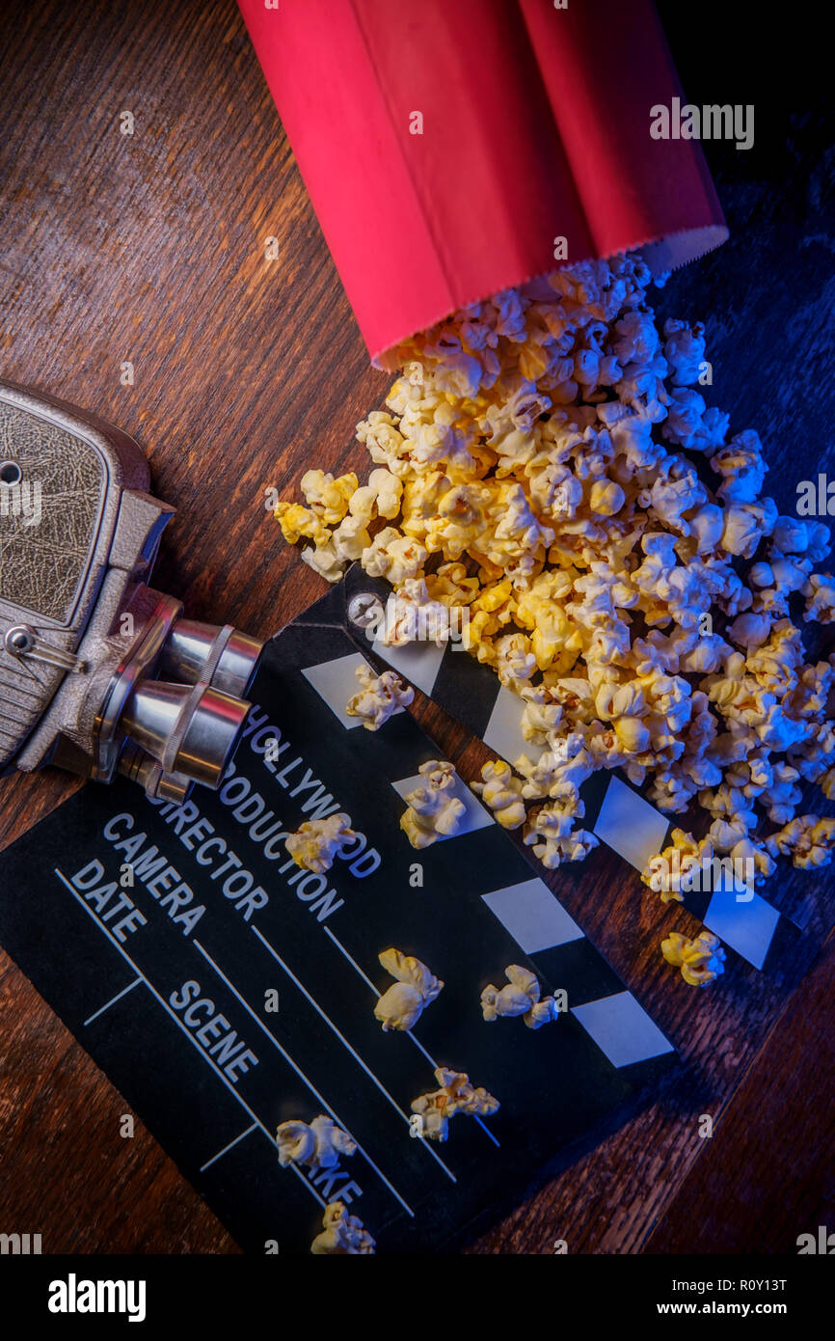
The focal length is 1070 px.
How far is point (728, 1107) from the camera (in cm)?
37.8
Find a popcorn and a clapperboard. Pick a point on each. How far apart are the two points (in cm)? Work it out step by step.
Popcorn: at (450, 1103), depth ≈ 35.9 cm
Clapperboard: at (598, 794), depth ≈ 37.5 cm
Difference in the image plane ≈ 11.5 cm
Depth difference = 37.5 − 35.9 = 1.6 cm
Straight-line distance = √(difference in the image plane² + depth difference²) = √(11.5² + 1.6²) = 11.6 cm
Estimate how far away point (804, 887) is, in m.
0.382
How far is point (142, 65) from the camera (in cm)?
36.6
